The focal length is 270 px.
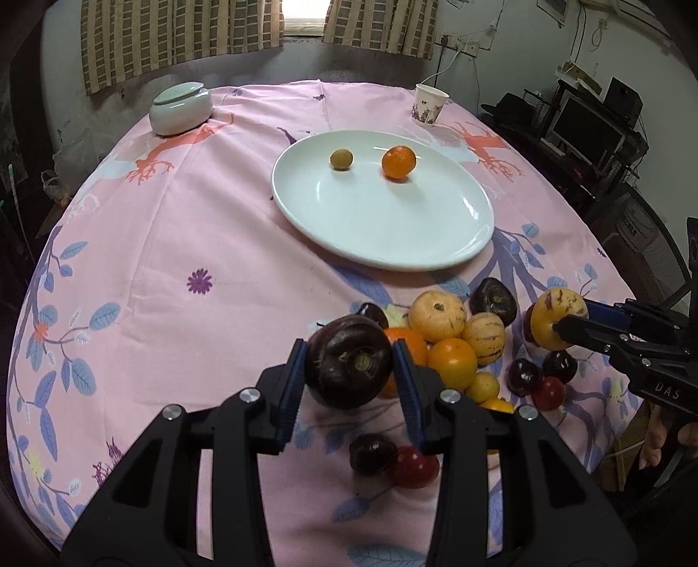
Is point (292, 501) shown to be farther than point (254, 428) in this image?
Yes

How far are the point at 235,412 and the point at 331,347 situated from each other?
0.157ft

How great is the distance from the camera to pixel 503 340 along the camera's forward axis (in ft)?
0.569

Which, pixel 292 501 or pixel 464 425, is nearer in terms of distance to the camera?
pixel 464 425

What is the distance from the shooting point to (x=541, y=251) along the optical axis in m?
0.297

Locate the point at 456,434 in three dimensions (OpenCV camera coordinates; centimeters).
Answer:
(3.0, 4.4, 6.1)

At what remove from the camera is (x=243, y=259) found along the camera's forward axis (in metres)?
0.233

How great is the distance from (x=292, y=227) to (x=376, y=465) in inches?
8.46

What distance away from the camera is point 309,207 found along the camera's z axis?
273 mm

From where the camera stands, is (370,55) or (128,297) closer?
(128,297)

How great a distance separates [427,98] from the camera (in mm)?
433

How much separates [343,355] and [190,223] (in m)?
0.240

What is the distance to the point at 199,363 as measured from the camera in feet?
0.561

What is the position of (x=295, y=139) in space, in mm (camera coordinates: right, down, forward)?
(-82, -213, 372)

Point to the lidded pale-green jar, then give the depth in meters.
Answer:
[181,107], 0.348 meters

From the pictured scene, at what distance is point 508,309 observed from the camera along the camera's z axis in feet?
0.688

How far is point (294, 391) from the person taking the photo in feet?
0.290

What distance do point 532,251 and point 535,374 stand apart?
18.8 centimetres
